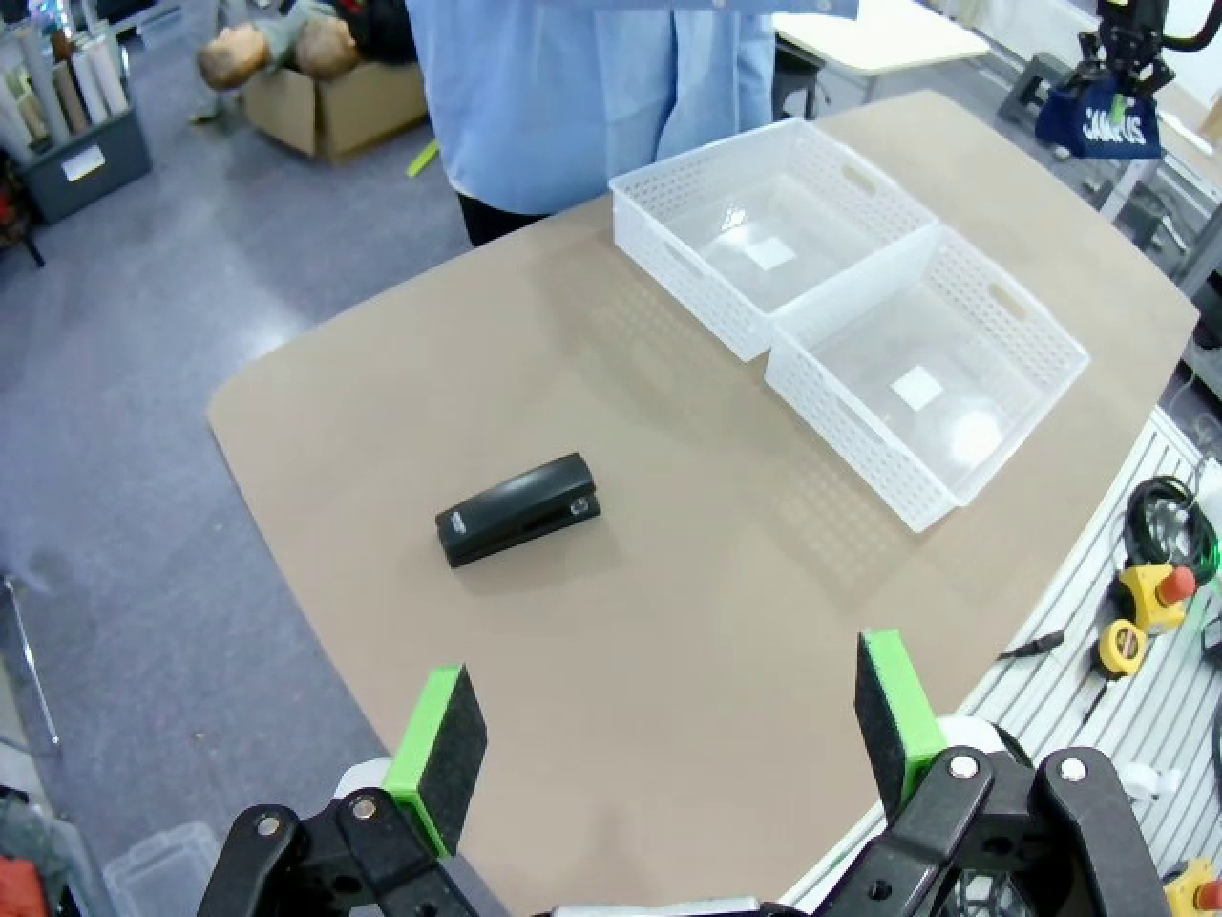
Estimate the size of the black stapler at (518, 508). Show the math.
Physical size ≈ 11.5 cm
Edges: (439, 538), (593, 481)
Size in the image = sqrt((593 - 439)^2 + (538 - 481)^2) = 164 px
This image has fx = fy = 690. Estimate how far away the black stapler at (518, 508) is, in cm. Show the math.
Depth = focal length * physical size / size in the image = 690 * 11.5 / 164 = 48.4 cm
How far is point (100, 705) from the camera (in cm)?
117.7
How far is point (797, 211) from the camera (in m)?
0.742
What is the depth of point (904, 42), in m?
1.111
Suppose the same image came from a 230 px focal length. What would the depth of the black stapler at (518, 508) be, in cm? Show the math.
Depth = focal length * physical size / size in the image = 230 * 11.5 / 164 = 16.1 cm
